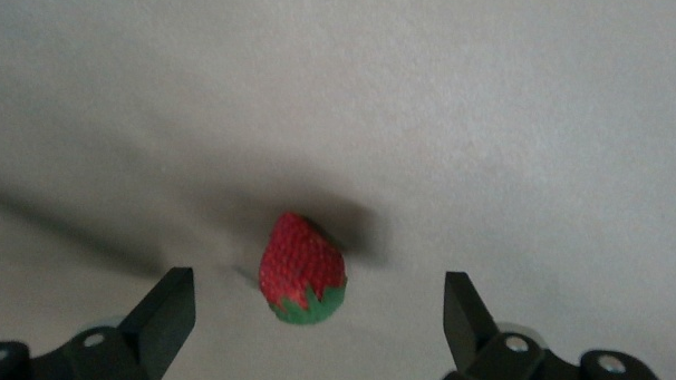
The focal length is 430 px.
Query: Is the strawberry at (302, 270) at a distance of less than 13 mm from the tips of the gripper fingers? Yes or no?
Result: no
